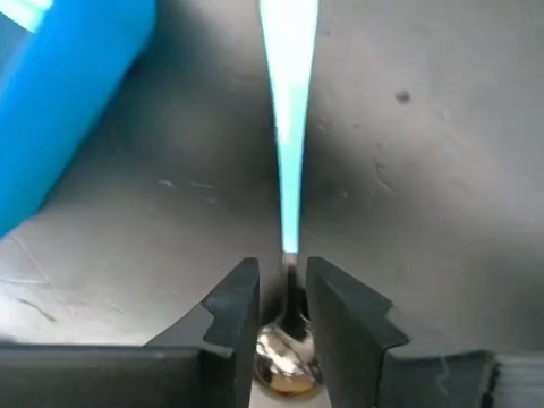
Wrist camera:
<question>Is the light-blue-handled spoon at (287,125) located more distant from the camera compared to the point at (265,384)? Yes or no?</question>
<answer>No</answer>
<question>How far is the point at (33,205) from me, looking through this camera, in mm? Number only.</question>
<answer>131</answer>
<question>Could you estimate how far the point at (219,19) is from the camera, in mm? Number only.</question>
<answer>126</answer>
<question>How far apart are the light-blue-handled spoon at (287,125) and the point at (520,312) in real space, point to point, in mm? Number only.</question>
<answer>126</answer>
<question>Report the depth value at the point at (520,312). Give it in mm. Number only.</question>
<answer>159</answer>
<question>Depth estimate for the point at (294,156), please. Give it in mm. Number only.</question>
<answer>137</answer>
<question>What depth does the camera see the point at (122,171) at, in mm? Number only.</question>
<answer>140</answer>
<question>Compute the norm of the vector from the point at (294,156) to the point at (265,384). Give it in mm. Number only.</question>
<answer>104</answer>
